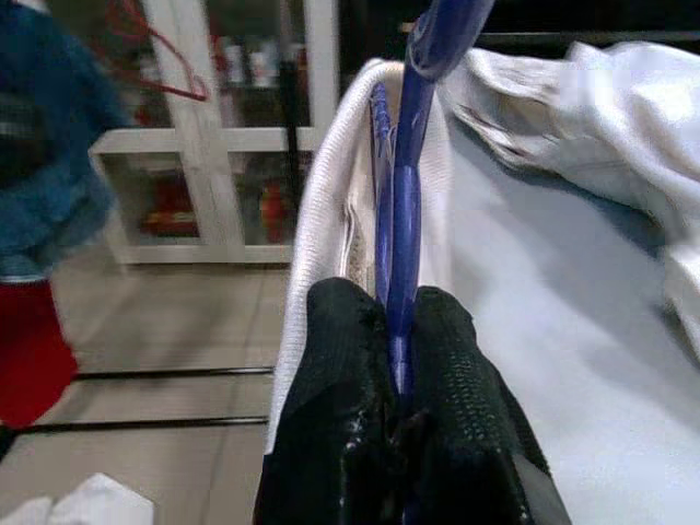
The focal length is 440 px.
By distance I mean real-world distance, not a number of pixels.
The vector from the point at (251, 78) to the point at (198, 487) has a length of ninety-three centimetres.
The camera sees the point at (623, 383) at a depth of twenty-two centimetres.
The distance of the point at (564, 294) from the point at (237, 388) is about ninety-three centimetres.
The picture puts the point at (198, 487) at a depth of eighty-eight centimetres.
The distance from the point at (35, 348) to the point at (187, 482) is thirty-nine centimetres.
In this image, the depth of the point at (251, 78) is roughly one hundred nine centimetres.
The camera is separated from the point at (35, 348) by eighty-three centimetres.
